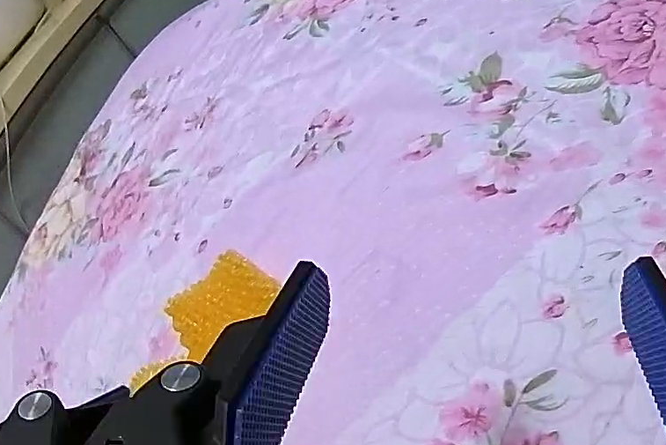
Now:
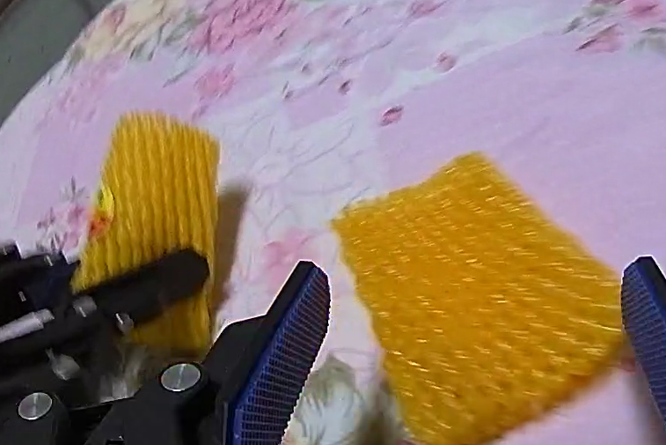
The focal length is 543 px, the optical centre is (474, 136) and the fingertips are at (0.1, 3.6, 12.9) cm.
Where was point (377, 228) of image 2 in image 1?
[185, 305]
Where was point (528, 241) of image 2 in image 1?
[250, 287]
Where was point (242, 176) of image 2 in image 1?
[132, 308]
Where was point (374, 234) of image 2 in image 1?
[183, 310]
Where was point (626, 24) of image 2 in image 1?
[324, 138]
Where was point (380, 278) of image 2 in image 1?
[187, 330]
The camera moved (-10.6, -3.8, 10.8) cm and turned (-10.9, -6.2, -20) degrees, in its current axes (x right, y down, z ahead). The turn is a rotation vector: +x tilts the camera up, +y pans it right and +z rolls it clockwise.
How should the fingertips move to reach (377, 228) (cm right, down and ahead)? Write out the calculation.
Match in image 1: (185, 305)
Lens distortion: too large to triangulate
Depth by eye ≈ 15.6 cm
Right of the camera = (x - centre x) * depth / focal length = (377 - 474) * 15.6 / 543 = -2.8 cm
Down from the camera = (y - centre y) * depth / focal length = (228 - 136) * 15.6 / 543 = 2.6 cm
From the fingertips = (right, down, depth) - fingertips = (-2.8, 2.6, 15.6) - (0.1, 3.6, 12.9) = (-2.9, -1.0, 2.7) cm
Between the fingers? no
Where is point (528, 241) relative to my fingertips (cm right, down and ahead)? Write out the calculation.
Match in image 1: (250, 287)
Lens distortion: too large to triangulate
Depth by eye ≈ 14.4 cm
Right of the camera = (x - centre x) * depth / focal length = (528 - 474) * 14.4 / 543 = 1.4 cm
Down from the camera = (y - centre y) * depth / focal length = (241 - 136) * 14.4 / 543 = 2.8 cm
From the fingertips = (right, down, depth) - fingertips = (1.4, 2.8, 14.4) - (0.1, 3.6, 12.9) = (1.3, -0.8, 1.5) cm
Between the fingers? no
